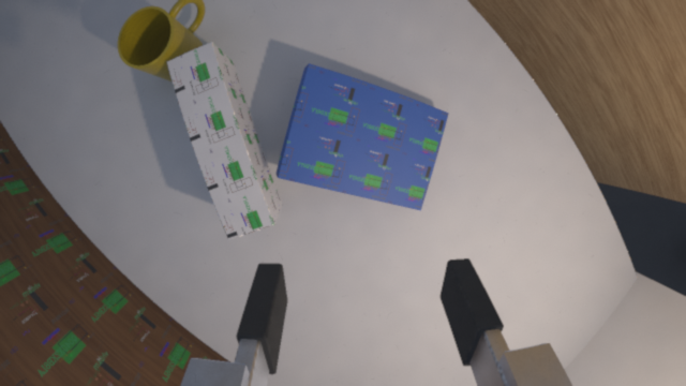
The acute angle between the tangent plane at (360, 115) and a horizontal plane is 10 degrees.
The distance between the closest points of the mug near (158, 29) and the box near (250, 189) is 0.4 centimetres.
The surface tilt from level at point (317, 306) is 0 degrees.
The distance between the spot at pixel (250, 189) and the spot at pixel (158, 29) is 23.0 centimetres.
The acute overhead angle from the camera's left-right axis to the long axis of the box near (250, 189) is 72 degrees.
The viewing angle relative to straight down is 12 degrees.
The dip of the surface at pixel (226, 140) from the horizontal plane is 0 degrees.
